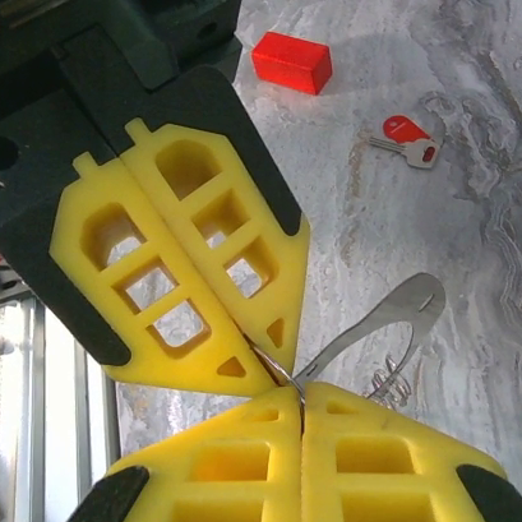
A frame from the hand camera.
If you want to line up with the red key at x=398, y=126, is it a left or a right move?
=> right
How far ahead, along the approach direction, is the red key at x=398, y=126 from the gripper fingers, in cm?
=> 30.5
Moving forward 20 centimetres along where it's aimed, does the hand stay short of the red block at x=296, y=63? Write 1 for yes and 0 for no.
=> 1
